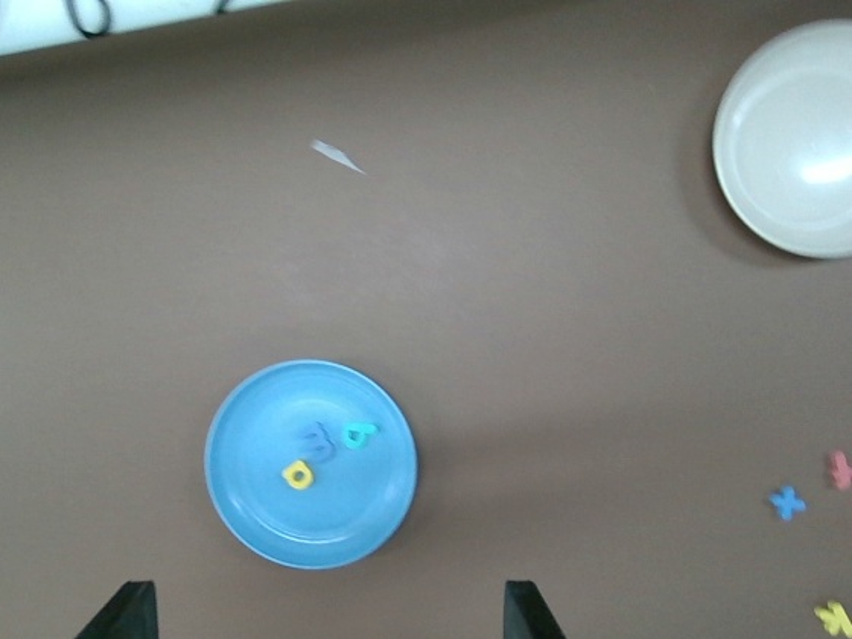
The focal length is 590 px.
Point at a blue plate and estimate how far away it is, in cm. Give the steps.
Pixel: (312, 411)
Edge pixels: (235, 389), (386, 540)
Size in pixels = sqrt((386 - 235)**2 + (540 - 389)**2) = 214 px
Physical size ~ 19.8 cm
Depth = focal length * physical size / size in pixels = 590 * 19.8 / 214 = 54.6 cm
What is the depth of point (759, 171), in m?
0.532
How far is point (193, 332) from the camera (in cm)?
56.8
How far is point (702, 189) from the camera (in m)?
0.539
